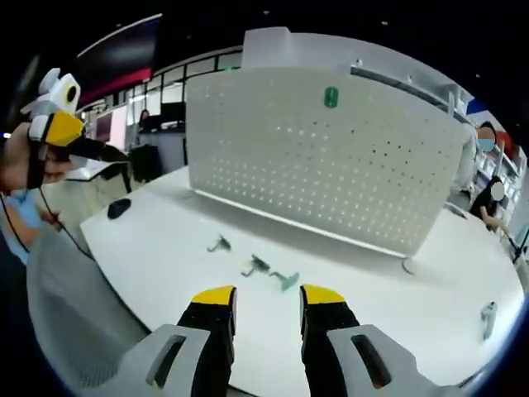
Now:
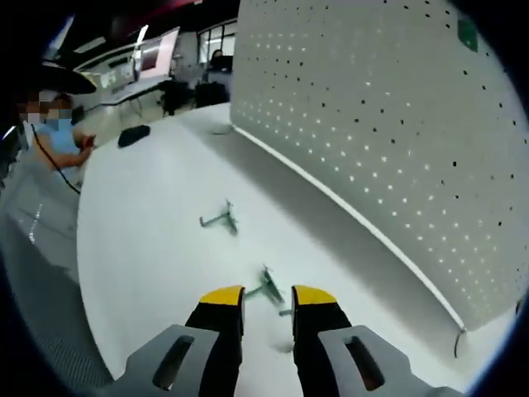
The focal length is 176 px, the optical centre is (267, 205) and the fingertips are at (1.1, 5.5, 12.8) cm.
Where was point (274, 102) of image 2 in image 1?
[224, 162]
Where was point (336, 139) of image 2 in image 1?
[278, 179]
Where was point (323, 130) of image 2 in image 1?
[265, 177]
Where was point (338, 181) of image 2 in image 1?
[287, 210]
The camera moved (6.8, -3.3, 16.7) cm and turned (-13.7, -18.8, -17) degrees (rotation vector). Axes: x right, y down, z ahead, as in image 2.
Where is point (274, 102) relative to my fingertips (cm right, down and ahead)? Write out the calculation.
Same point in image 1: (224, 162)
Lens distortion: too large to triangulate
Estimated depth ~ 26.1 cm
Right of the camera ~ 1.2 cm
Down from the camera ~ -17.5 cm
Offset = (right, down, depth) - fingertips = (1.2, -17.5, 26.1) - (1.1, 5.5, 12.8) = (0.1, -23.0, 13.3) cm
Between the fingers? no
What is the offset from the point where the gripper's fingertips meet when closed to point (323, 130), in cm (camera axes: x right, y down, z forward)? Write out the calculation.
Same point in image 1: (265, 177)
Lens distortion: too large to triangulate
Estimated depth ~ 22.0 cm
Right of the camera ~ 7.8 cm
Down from the camera ~ -10.4 cm
Offset = (right, down, depth) - fingertips = (7.8, -10.4, 22.0) - (1.1, 5.5, 12.8) = (6.7, -15.9, 9.2) cm
Between the fingers? no
